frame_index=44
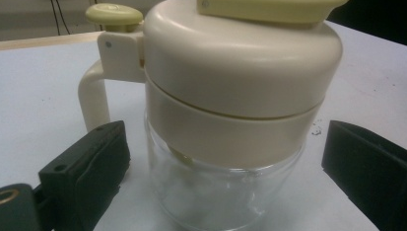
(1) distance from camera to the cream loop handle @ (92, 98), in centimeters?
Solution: 10.3
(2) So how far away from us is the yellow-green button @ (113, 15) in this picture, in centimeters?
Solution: 8.2
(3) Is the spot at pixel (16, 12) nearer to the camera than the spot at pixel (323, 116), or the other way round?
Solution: spot at pixel (323, 116)
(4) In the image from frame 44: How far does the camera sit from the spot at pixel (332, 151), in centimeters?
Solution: 7.8
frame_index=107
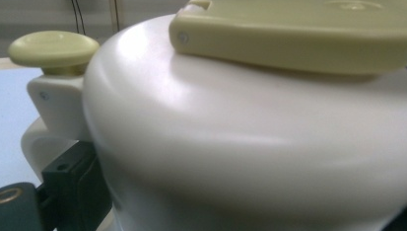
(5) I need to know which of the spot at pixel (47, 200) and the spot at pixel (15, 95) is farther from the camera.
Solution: spot at pixel (15, 95)
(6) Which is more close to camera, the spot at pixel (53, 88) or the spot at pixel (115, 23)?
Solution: spot at pixel (53, 88)
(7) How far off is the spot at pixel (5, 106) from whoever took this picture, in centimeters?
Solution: 21.3
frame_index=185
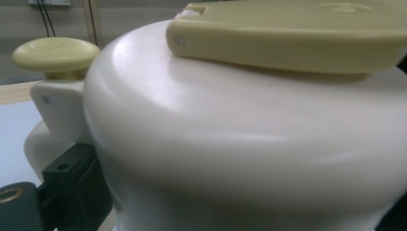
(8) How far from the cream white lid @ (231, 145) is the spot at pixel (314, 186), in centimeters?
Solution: 1.9
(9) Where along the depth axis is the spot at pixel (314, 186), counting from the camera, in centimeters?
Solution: 4.3
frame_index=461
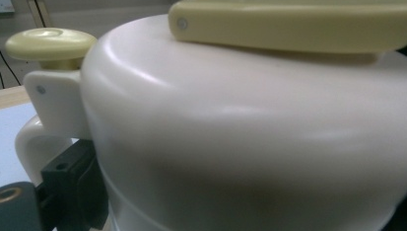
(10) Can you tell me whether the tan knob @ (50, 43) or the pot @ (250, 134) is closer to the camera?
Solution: pot
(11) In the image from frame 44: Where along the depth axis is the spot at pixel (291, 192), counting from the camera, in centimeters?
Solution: 15.9
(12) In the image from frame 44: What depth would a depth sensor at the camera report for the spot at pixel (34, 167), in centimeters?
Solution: 15.4
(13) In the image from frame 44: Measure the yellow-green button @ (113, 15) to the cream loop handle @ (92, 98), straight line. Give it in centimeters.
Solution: 4.2
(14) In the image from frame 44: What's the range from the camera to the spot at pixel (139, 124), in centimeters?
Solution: 19.8
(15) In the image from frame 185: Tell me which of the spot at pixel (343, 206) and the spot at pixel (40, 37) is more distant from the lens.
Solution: spot at pixel (40, 37)
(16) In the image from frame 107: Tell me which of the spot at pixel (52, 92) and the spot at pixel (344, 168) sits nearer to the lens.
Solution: spot at pixel (344, 168)
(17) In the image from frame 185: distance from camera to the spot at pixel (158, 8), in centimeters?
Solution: 135.1
